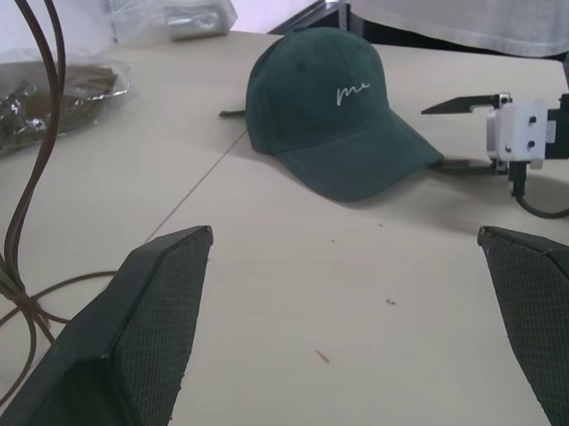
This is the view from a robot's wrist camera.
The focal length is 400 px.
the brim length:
0.138 m
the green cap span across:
0.144 m
